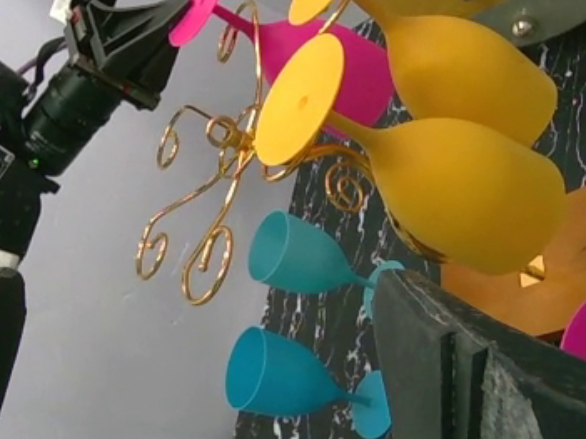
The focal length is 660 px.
Between pixel (237,112) and pixel (361,389), the one closer to the camera is pixel (361,389).
Judging by eye, pixel (306,186) is forty-one inches from the camera.
The camera is separated from pixel (117,254) by thirty-seven inches.
Between pixel (531,343) and pixel (513,65), the greater distance from the camera belongs to pixel (513,65).
A string stretched from pixel (531,343) to pixel (361,389) would measure twenty-seven inches.
